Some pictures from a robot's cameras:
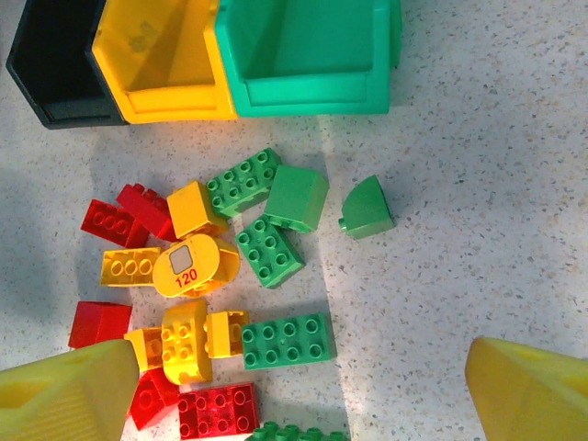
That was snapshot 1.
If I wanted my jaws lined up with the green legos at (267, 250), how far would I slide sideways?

Left 23 millimetres.

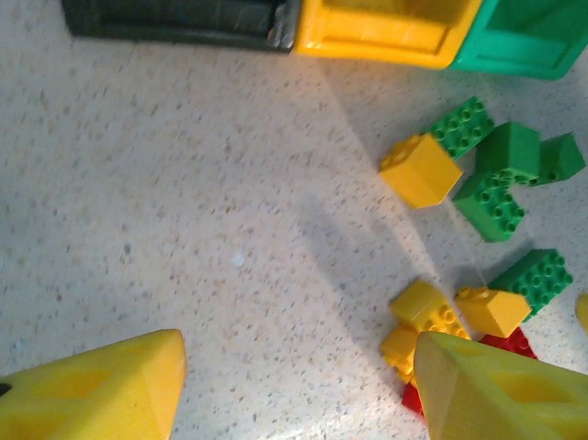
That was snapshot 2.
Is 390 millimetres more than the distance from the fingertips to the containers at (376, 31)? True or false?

True.

